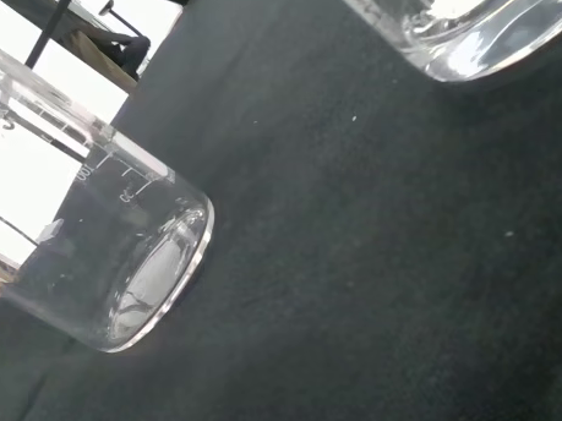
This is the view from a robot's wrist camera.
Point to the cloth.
[400, 301]

